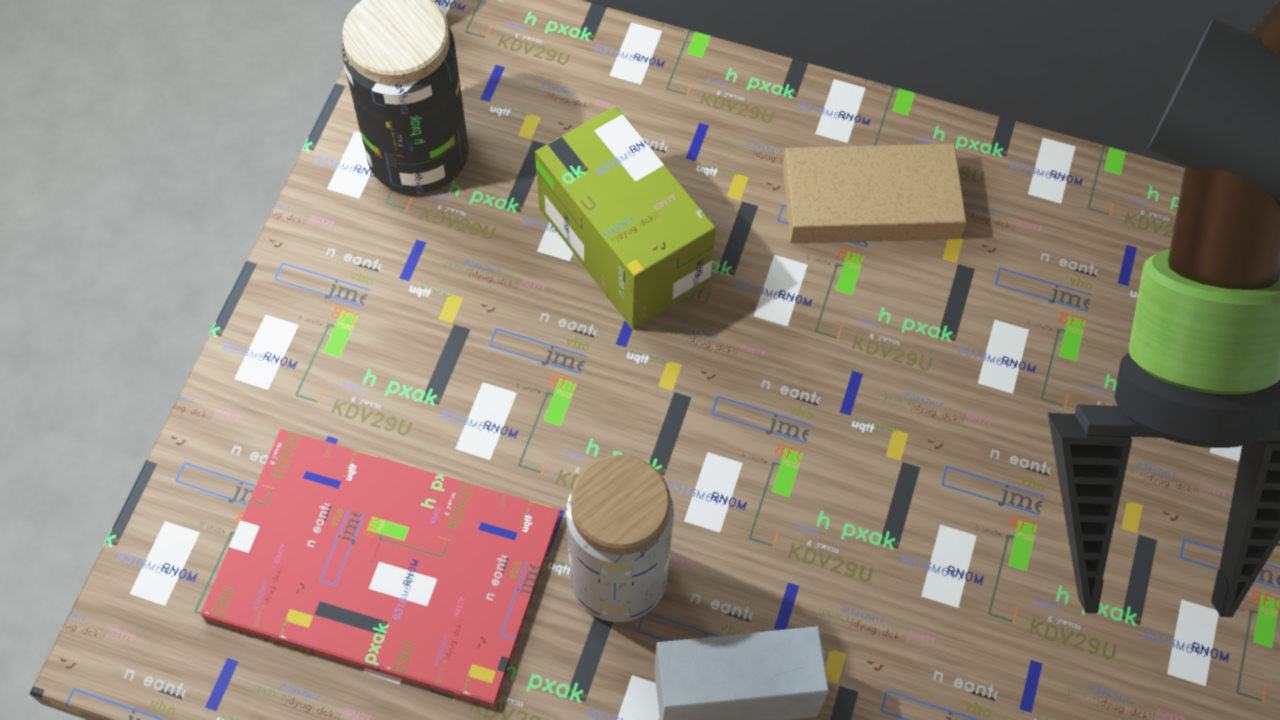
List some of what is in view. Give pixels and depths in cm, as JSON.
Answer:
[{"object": "jar", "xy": [406, 93], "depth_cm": 111.4}, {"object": "block", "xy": [742, 676], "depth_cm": 101.1}]

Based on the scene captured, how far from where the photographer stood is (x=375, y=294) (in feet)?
3.92

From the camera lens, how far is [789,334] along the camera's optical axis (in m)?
1.19

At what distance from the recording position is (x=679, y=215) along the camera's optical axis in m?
1.14

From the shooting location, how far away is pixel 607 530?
3.175 feet

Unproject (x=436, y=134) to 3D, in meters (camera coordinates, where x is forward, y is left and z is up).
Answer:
(1.169, 0.144, 0.159)

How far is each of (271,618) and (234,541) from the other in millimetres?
60

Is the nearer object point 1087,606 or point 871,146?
point 1087,606

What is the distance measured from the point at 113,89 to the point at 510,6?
0.98 metres

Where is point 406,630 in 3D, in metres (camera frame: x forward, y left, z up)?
(1.076, 0.152, -0.176)

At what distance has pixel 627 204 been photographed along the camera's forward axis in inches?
44.91

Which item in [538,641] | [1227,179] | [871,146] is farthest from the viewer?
[871,146]

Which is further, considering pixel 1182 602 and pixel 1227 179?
pixel 1182 602

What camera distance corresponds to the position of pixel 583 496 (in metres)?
0.98

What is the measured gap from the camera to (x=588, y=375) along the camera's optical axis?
1.17 m

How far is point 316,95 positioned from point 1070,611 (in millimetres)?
1329

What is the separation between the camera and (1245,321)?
0.70 meters

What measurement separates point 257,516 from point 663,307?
318 mm
